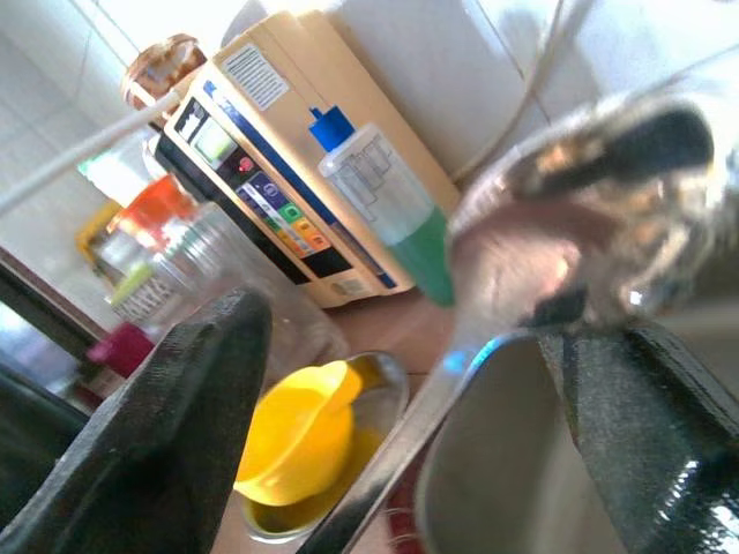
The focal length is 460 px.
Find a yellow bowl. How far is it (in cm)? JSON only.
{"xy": [298, 439], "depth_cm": 31.3}
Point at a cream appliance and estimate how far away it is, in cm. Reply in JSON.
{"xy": [237, 141], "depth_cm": 41.5}
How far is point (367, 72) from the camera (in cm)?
50.7
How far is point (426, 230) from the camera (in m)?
0.38
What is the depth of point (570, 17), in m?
0.37
